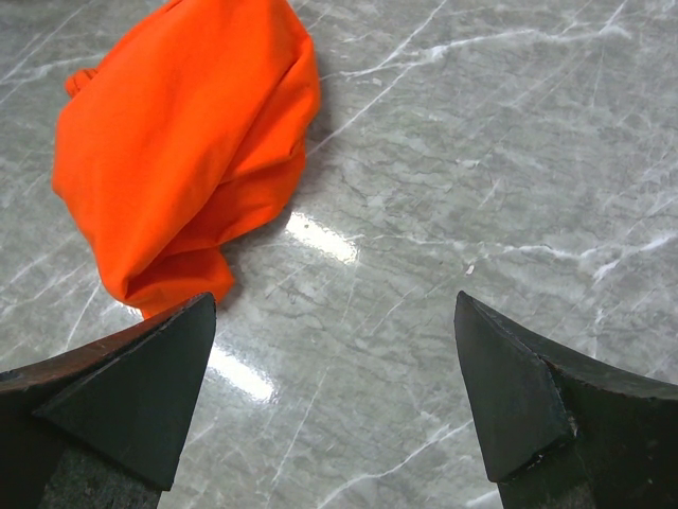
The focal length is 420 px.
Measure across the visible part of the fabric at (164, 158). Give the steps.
Physical size ≈ 19.1 cm
Opposite edges: (55, 158), (304, 158)
Size in pixels = 304 − 55 = 249 px
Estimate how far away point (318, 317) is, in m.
0.313
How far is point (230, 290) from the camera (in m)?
0.328
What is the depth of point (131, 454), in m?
0.093
